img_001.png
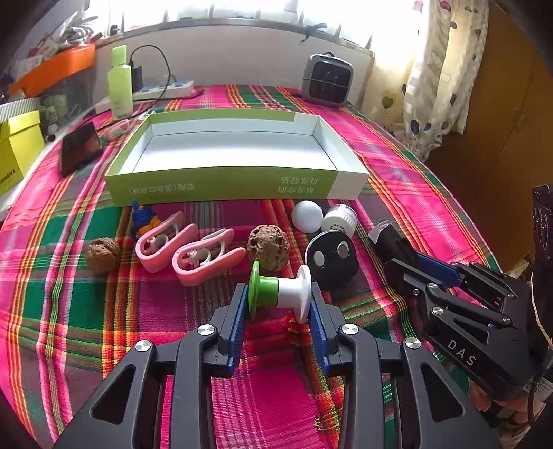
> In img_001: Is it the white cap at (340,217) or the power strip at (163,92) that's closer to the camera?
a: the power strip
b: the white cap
b
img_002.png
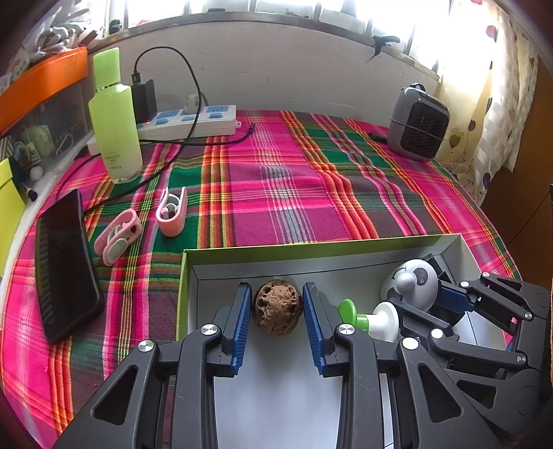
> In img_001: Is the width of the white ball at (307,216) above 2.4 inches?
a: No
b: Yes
a
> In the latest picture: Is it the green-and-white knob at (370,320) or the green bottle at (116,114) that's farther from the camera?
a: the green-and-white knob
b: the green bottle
b
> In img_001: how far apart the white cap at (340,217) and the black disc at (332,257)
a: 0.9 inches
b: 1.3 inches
b
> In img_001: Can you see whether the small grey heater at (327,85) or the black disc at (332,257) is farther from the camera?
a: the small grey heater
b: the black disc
a
